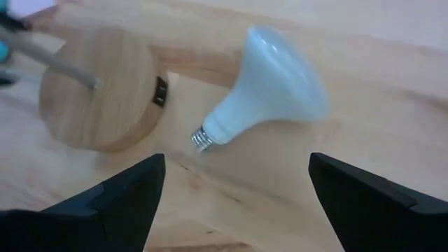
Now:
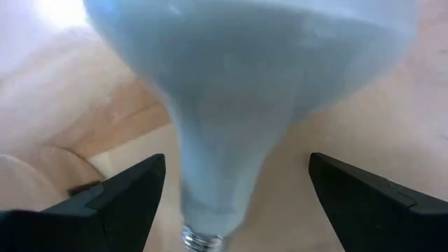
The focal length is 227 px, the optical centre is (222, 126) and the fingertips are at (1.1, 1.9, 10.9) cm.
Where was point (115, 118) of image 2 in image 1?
[195, 63]
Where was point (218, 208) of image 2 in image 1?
[222, 126]
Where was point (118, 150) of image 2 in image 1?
[184, 78]
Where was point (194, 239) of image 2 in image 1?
[201, 134]
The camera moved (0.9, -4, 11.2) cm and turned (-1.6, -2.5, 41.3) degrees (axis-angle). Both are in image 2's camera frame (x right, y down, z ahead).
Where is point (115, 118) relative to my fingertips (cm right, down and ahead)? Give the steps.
Match in image 1: (195, 63)
Lens distortion: small
Without the rotation = (195, 63) rotated by (1.6, 2.5, -41.3) degrees = (167, 87)
Shift in x = 167 − 115 = 52 px
Pixels from centre = 167 − 222 = -55 px
Depth = (focal length × move right − pixels from centre × move ahead) ÷ shift = (227 × 0.9 − (-55) × 11.2) ÷ 52 = (204.3 − (-616)) ÷ 52 = 820.3 ÷ 52 = 15.8 cm
Right of the camera = (x − centre x) × depth ÷ focal length = (115 − 222) × 15.8 ÷ 227 = -7.4 cm
Down from the camera = (y − centre y) × depth ÷ focal length = (118 − 126) × 15.8 ÷ 227 = -0.6 cm
From the fingertips = (right, down, depth) − fingertips = (-7.4, -0.6, 15.8) − (1.1, 1.9, 10.9) = (-8.5, -2.5, 4.9) cm
Between the fingers? no
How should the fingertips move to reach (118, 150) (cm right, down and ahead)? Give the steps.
Match in image 1: (184, 78)
Lens distortion: small
Without the rotation = (184, 78) rotated by (1.6, 2.5, -41.3) degrees = (169, 106)
Shift in x = 169 − 118 = 51 px
Pixels from centre = 169 − 222 = -53 px
Depth = (focal length × move right − pixels from centre × move ahead) ÷ shift = (227 × 0.9 − (-53) × 11.2) ÷ 51 = (204.3 − (-593.6)) ÷ 51 = 797.9 ÷ 51 = 15.6 cm
Right of the camera = (x − centre x) × depth ÷ focal length = (118 − 222) × 15.6 ÷ 227 = -7.1 cm
Down from the camera = (y − centre y) × depth ÷ focal length = (150 − 126) × 15.6 ÷ 227 = 1.6 cm
From the fingertips = (right, down, depth) − fingertips = (-7.1, 1.6, 15.6) − (1.1, 1.9, 10.9) = (-8.2, -0.3, 4.7) cm
Between the fingers? no
